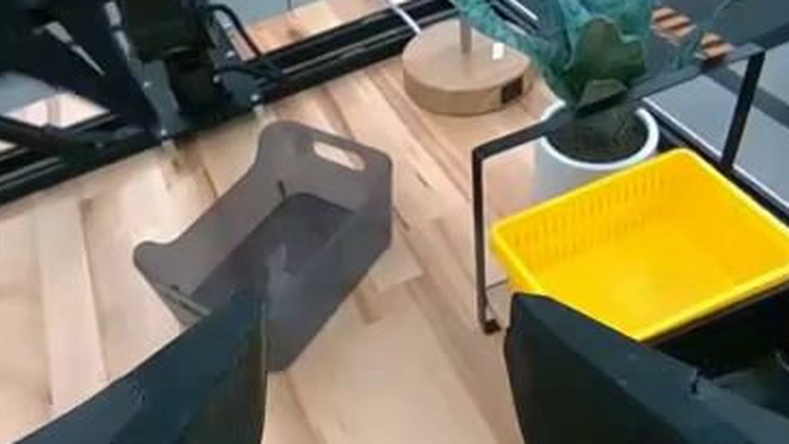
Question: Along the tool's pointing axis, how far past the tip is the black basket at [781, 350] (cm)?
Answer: 26.1cm ahead.

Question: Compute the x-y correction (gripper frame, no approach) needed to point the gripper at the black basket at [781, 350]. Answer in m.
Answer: Go 0.259m right and 0.178m down.

